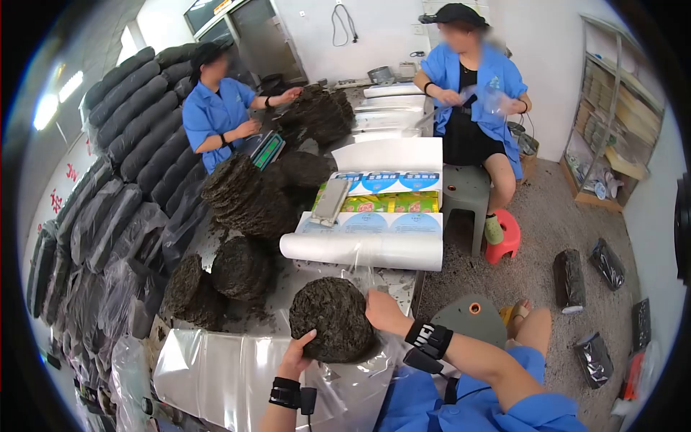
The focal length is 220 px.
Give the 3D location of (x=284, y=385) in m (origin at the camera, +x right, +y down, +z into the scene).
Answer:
(-0.157, 0.346, 0.380)

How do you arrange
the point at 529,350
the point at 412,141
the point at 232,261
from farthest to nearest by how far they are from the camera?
the point at 412,141 > the point at 232,261 > the point at 529,350

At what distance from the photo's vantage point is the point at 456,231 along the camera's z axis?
1475 mm

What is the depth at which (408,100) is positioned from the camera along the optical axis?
3.820 ft

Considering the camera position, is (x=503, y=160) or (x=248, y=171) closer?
(x=248, y=171)

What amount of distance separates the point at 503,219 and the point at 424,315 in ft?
2.50

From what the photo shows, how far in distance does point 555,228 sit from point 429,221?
4.328ft

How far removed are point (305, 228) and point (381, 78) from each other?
1.34 m

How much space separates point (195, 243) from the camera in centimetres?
95.4

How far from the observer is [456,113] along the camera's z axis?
916mm

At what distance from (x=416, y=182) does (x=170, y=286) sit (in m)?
0.91

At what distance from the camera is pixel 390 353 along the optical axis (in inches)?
18.98

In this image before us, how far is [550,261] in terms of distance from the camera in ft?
3.35

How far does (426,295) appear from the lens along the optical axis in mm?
1217

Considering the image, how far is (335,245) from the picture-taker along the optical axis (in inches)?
23.10

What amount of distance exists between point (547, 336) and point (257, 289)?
0.89m

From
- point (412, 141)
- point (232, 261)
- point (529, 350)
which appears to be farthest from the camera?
point (412, 141)

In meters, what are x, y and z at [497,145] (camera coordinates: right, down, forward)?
(0.712, -0.416, 0.883)

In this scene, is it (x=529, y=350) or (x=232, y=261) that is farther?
(x=232, y=261)

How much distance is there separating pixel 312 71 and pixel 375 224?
5.673 ft

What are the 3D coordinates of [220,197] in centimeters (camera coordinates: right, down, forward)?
(-39.3, -9.2, 55.6)

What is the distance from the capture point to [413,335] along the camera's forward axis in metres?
0.36

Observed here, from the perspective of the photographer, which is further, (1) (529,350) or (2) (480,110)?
(2) (480,110)
